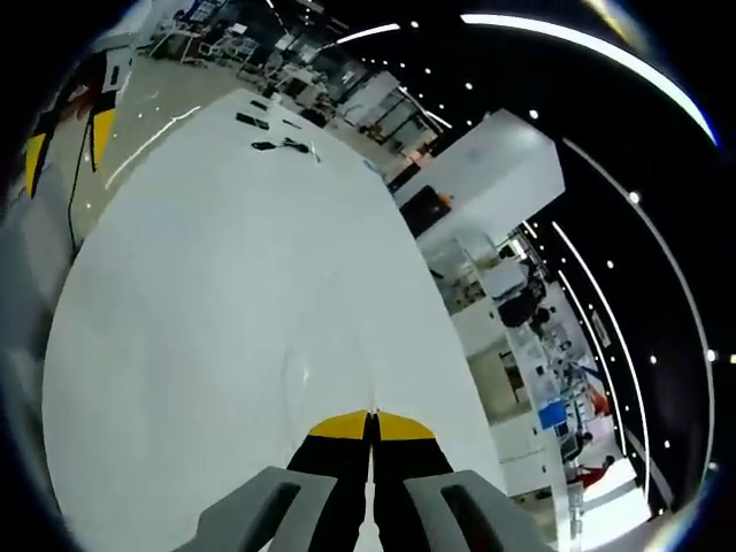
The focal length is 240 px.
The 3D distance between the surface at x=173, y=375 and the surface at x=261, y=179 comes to 0.57m.
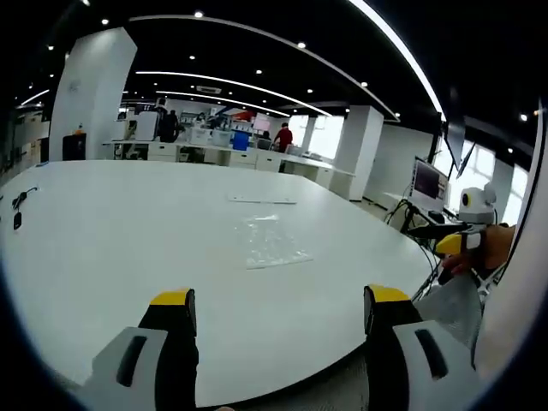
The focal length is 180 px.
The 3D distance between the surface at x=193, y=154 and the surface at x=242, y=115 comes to 2.45m.
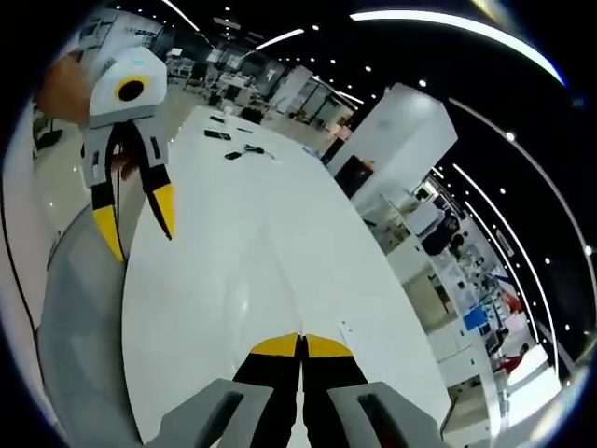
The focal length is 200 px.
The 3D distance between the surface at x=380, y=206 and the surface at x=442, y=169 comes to 3.99m.
